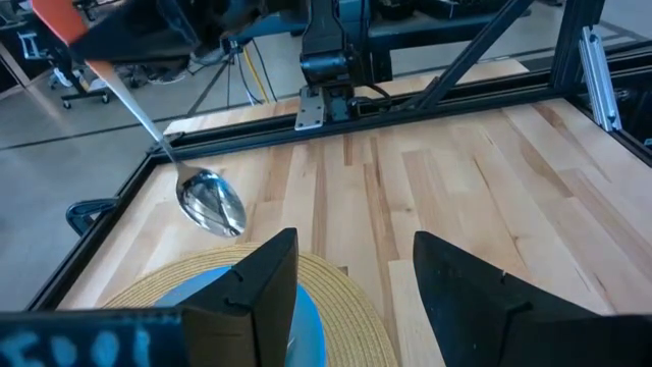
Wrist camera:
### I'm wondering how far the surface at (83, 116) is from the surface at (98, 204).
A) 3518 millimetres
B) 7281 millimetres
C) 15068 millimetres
A

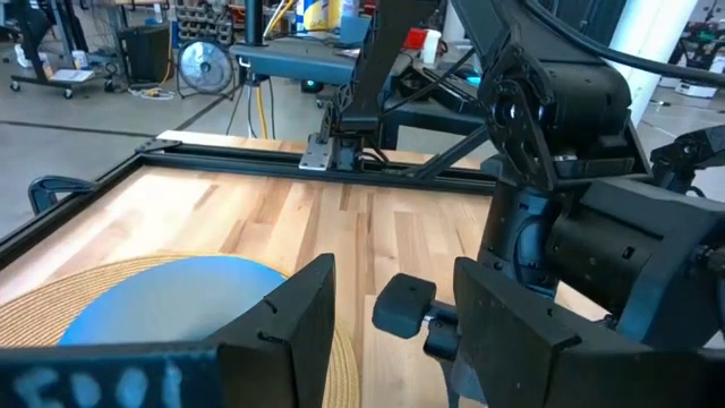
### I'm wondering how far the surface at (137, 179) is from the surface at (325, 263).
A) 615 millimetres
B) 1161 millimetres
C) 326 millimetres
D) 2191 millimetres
A

